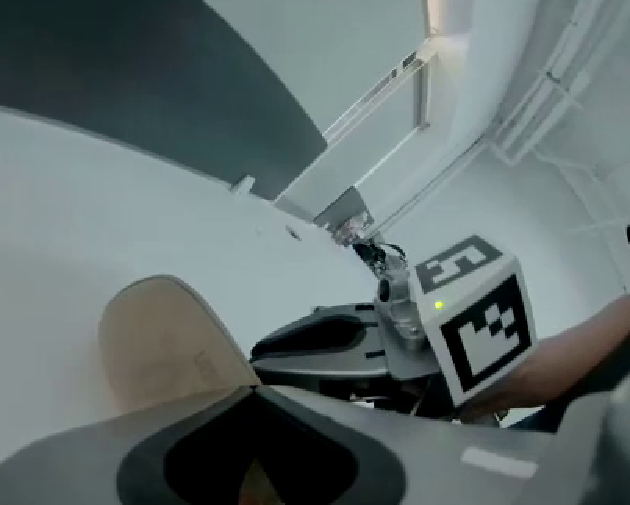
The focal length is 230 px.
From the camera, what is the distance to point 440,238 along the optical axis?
2.92m

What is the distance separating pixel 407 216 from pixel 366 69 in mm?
2439

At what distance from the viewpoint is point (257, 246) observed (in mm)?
453

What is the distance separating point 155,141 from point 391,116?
133.4cm

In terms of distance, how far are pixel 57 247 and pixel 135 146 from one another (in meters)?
0.26

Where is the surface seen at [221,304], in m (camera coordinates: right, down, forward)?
(-0.109, 0.061, 0.258)

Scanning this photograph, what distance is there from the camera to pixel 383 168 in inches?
68.95

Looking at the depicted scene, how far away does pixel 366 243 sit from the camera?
2.25 metres

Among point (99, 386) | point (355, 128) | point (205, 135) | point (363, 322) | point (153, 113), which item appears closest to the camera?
point (99, 386)

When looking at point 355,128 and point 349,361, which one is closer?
point 349,361

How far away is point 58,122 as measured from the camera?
179 mm

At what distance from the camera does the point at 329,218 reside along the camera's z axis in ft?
3.71

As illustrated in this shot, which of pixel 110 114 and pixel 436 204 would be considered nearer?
pixel 110 114

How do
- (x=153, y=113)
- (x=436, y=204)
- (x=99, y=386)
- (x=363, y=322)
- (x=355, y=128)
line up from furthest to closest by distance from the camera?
(x=436, y=204), (x=355, y=128), (x=153, y=113), (x=363, y=322), (x=99, y=386)

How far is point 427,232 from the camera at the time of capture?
9.723 ft

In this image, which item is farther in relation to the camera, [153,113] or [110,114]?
[153,113]

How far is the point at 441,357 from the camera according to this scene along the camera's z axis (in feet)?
0.37

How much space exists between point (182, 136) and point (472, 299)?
1.475 ft

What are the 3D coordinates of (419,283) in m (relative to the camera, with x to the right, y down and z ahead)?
(0.067, 0.019, 0.149)

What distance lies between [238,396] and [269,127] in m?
0.51

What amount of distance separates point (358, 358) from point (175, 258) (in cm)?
22.1

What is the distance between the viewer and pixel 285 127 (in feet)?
1.65

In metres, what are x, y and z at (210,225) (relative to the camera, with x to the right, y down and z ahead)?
(-0.166, -0.046, 0.354)
